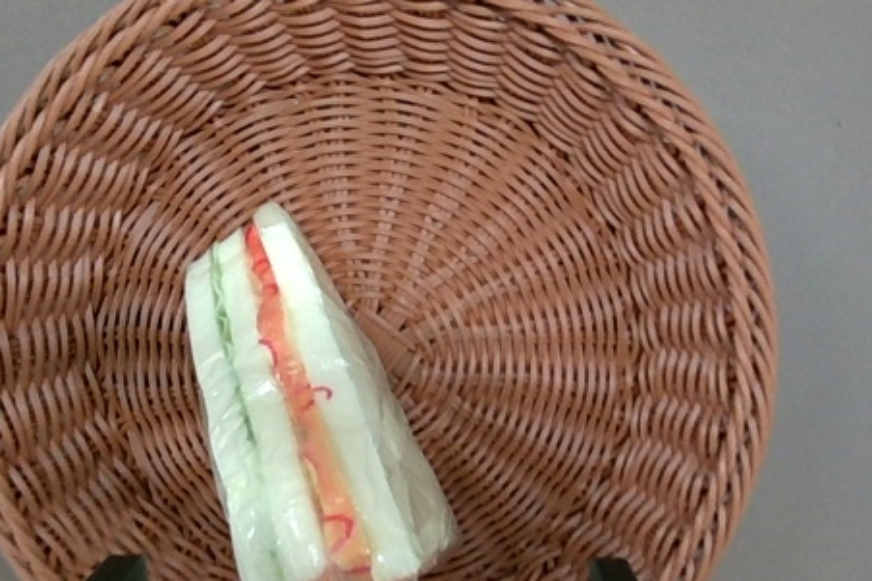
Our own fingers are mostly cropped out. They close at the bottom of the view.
The fingertips will meet the sandwich at (313, 446) after a gripper-frame move of 0.021 meters to the left, 0.010 meters up and 0.054 meters forward.
